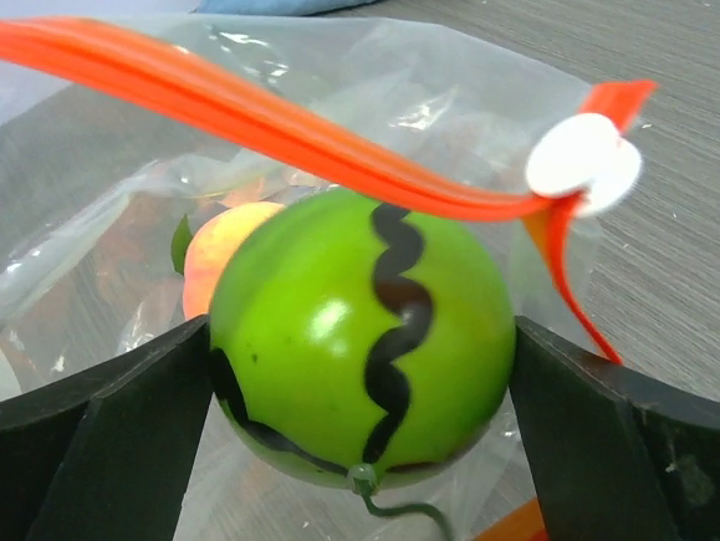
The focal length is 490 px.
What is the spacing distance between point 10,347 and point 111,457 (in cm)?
30.9

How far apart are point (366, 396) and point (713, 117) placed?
1.096 feet

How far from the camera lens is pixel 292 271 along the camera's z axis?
0.354 ft

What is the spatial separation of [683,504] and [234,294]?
3.64 inches

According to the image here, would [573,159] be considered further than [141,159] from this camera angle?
No

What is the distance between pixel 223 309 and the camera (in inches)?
4.60

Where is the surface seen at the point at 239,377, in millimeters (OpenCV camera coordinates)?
(-27, 24, 111)

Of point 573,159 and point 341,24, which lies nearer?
point 573,159

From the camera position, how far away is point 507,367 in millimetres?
121

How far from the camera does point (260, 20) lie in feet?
1.582

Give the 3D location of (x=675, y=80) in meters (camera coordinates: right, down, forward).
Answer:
(0.222, -0.134, 0.335)

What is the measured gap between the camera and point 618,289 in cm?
26.2

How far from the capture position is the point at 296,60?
1.466 feet

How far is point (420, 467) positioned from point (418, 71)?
14.15 inches

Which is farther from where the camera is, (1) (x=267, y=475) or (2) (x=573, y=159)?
(1) (x=267, y=475)

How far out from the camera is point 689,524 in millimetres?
66

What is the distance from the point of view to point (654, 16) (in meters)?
0.376

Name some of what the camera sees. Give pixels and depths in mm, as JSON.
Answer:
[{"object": "green fruit", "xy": [347, 373], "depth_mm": 102}, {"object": "white slider", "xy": [586, 163], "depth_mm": 80}]
